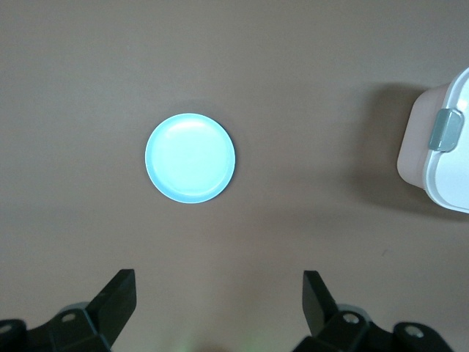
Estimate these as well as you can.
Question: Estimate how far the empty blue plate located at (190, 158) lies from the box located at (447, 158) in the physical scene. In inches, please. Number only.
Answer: 17.9

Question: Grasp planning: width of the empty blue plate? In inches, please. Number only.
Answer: 7.4

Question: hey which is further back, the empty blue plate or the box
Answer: empty blue plate

